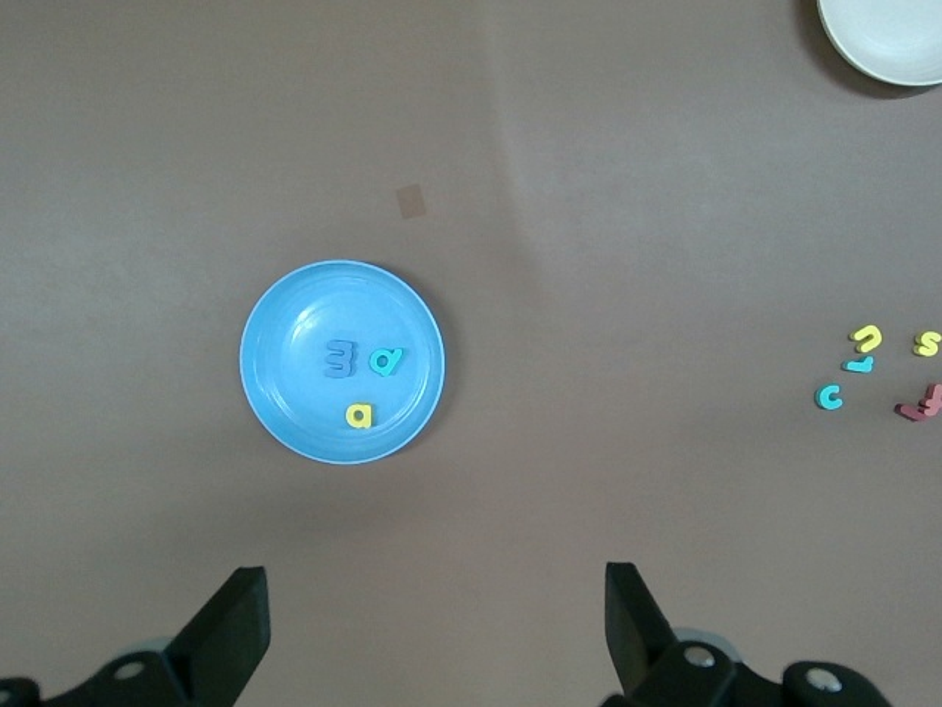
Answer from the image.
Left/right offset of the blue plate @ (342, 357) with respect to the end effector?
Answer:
Just about 12.3 centimeters left.
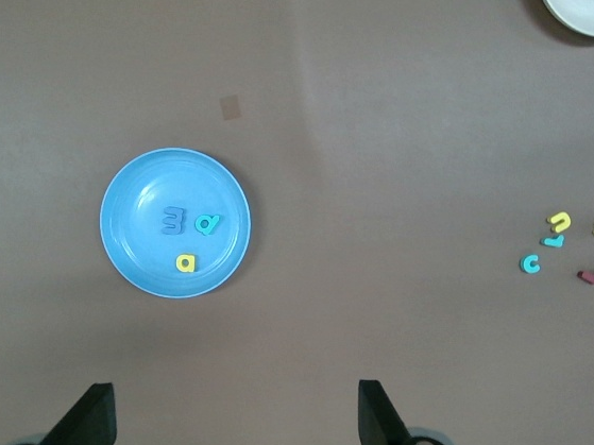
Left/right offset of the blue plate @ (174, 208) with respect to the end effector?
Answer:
Just about 11.1 centimeters left.
